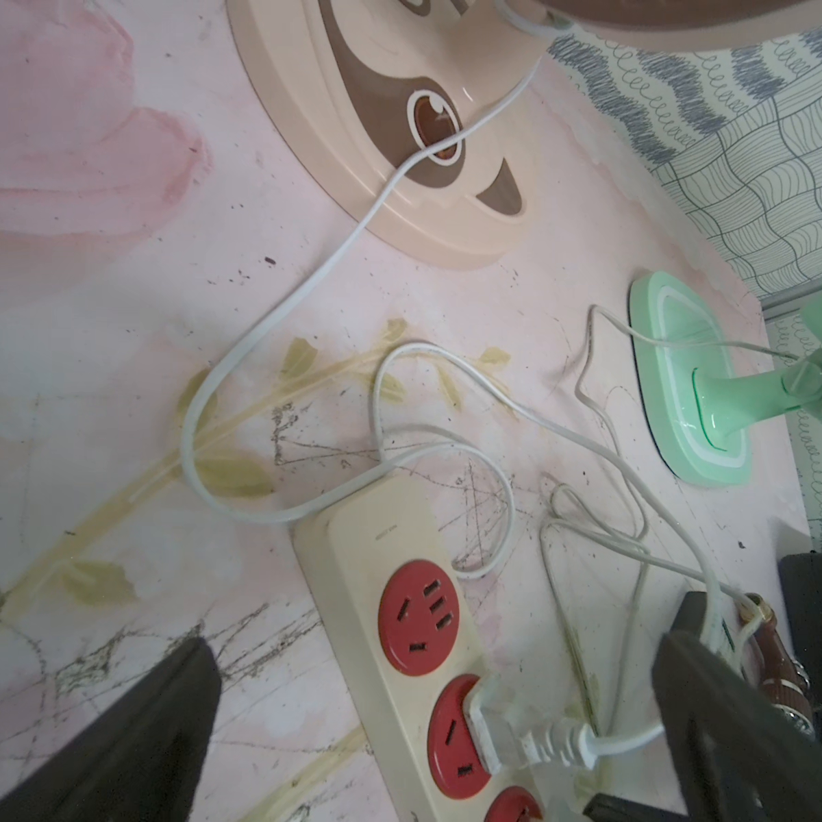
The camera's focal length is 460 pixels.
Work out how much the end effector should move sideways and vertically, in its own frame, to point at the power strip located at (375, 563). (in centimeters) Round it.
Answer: The in-plane displacement from the gripper axis to the power strip located at (375, 563) amounts to 2 cm left and 4 cm down.
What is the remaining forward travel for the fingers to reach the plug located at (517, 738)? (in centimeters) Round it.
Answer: The remaining forward travel before the fingers are even with the plug located at (517, 738) is 3 cm.
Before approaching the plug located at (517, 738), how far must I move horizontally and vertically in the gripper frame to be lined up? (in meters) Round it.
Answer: The in-plane displacement from the gripper axis to the plug located at (517, 738) amounts to 0.03 m right and 0.08 m down.
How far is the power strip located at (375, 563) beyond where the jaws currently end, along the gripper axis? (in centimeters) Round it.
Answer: In the pointing direction, the distance still to close between the jaws and the power strip located at (375, 563) is 6 cm.
